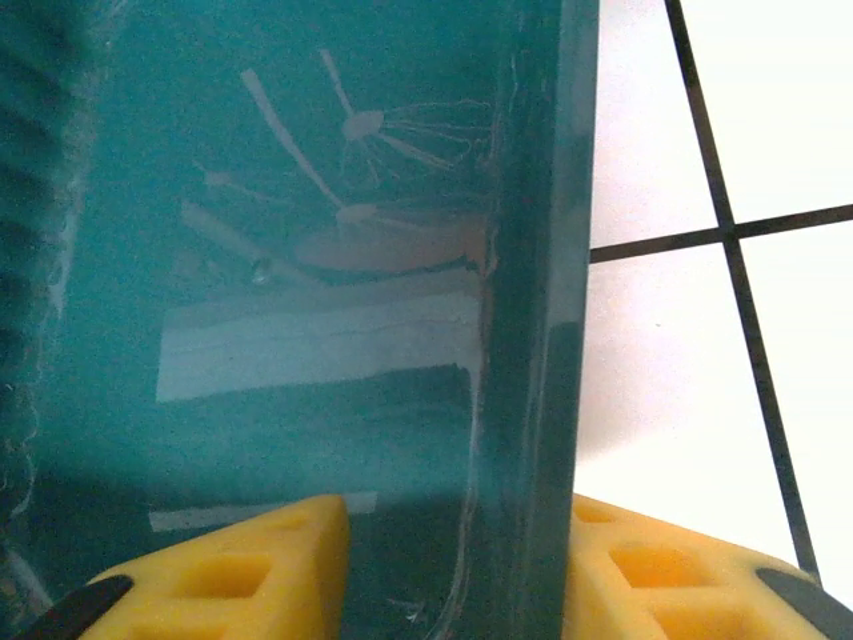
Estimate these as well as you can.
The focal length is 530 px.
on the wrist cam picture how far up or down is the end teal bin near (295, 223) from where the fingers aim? 3.1 cm up
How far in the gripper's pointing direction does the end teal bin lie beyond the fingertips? 8.3 cm
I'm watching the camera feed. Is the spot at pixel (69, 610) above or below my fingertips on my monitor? below
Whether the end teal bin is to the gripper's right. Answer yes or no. no
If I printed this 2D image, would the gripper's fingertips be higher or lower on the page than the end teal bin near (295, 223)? lower
